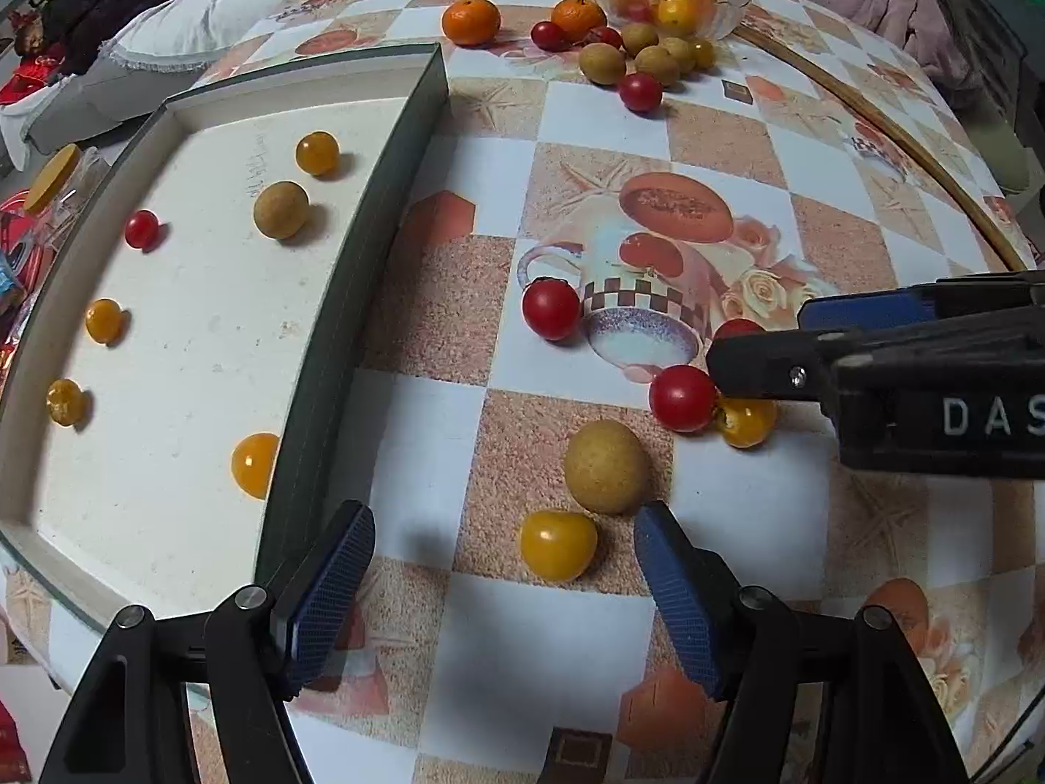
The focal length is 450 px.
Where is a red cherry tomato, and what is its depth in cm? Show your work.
Pixel: (549, 299)
Edges: (551, 279), (551, 340)
Size in the image = 340 − 279 = 61 px
Physical size ≈ 2.1 cm
Distance from the camera = focal length × physical size ÷ size in the image = 450 × 2.1 ÷ 61 = 15.5 cm
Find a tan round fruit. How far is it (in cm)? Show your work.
Pixel: (606, 464)
Edges: (607, 420), (607, 513)
Size in the image = 513 − 420 = 93 px
Physical size ≈ 2.7 cm
Distance from the camera = focal length × physical size ÷ size in the image = 450 × 2.7 ÷ 93 = 13.1 cm
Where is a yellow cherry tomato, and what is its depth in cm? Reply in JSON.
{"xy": [745, 421], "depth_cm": 13.0}
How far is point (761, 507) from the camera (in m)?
0.134
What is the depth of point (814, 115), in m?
0.210
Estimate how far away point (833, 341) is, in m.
0.077
